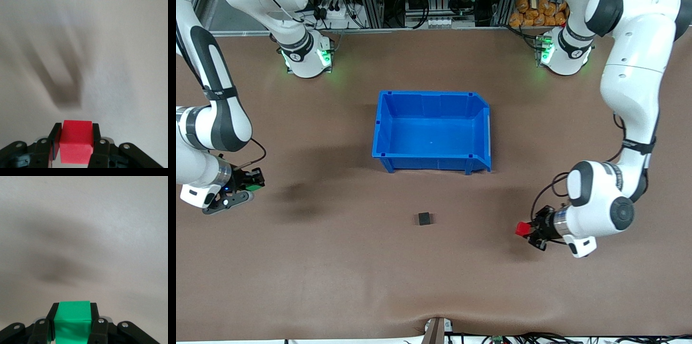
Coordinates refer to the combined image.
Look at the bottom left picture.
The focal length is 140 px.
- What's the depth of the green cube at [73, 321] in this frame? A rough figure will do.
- 12 cm
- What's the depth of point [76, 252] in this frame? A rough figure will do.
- 27 cm
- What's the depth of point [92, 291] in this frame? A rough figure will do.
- 29 cm
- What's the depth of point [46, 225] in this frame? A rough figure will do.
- 26 cm
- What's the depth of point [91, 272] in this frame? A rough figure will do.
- 28 cm
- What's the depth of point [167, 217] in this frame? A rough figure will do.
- 24 cm
